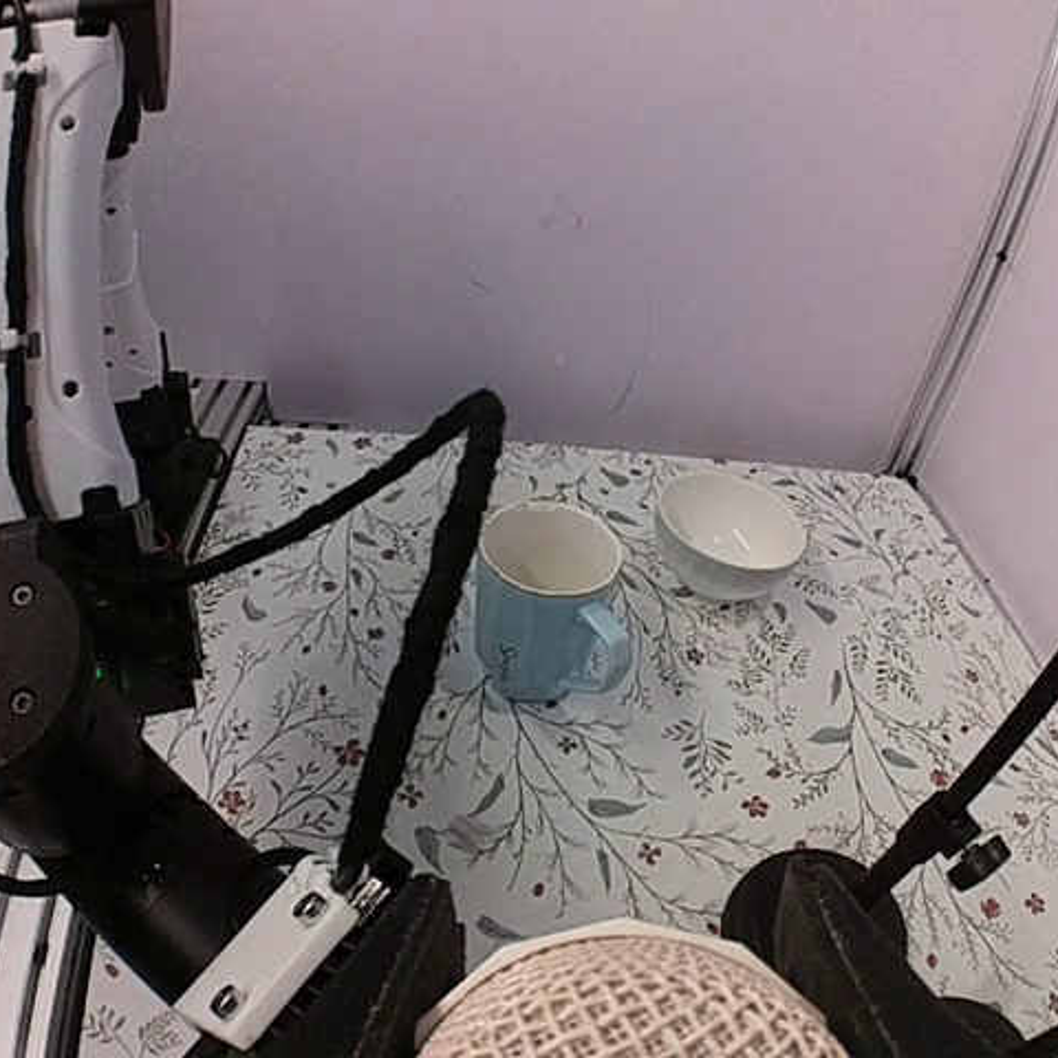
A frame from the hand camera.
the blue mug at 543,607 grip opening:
8 cm.
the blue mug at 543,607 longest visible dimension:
12 cm.
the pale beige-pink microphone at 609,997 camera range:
7 cm.
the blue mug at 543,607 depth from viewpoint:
39 cm.
